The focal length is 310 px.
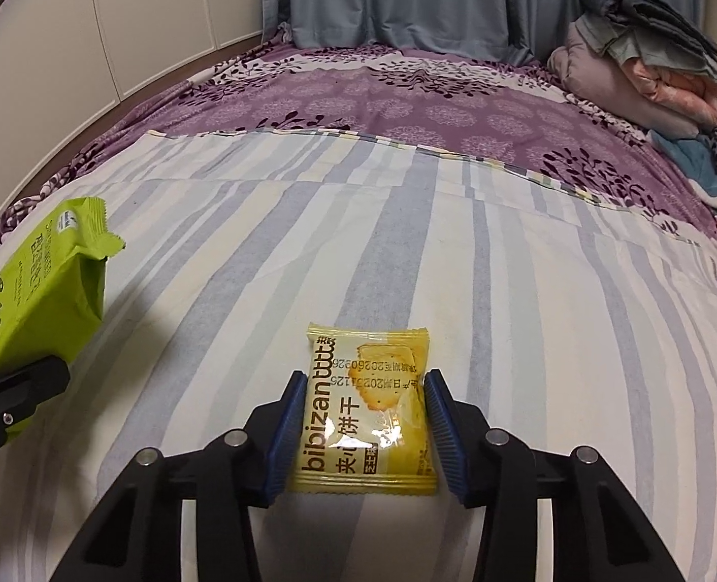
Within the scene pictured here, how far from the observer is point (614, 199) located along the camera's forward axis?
1.189 feet

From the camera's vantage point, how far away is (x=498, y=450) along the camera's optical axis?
0.222 ft

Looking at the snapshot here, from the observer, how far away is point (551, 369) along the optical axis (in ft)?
0.420

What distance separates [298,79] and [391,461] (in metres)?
0.833

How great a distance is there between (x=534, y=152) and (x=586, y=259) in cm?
33.5

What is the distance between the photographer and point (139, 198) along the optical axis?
26.0 cm

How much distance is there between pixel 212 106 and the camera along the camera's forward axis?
0.574m

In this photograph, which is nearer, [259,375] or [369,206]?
[259,375]

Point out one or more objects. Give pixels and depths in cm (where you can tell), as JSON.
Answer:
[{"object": "yellow cracker packet", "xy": [368, 410], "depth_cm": 10.7}, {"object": "seaweed bag", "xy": [38, 288]}]

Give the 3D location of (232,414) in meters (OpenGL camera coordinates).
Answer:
(-0.054, -0.052, -0.118)

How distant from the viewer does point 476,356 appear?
13.5 centimetres

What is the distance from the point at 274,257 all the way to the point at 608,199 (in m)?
0.492

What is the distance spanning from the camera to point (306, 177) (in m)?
0.329

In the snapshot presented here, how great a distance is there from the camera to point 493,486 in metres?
0.059

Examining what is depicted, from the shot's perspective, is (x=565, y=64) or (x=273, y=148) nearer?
(x=273, y=148)

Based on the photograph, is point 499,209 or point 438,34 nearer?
point 499,209

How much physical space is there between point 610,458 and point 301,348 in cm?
15.8

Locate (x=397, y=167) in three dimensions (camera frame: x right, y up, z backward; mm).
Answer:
(48, 153, -363)
